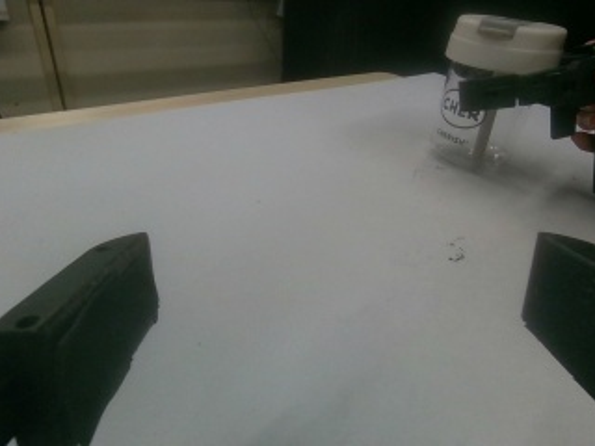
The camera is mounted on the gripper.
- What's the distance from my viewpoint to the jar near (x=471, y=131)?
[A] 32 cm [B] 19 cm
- [A]
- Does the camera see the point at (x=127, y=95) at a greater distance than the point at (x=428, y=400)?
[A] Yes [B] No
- [A]
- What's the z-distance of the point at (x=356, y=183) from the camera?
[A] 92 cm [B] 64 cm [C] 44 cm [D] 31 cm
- [D]
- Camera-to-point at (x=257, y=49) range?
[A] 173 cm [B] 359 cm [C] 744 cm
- [A]
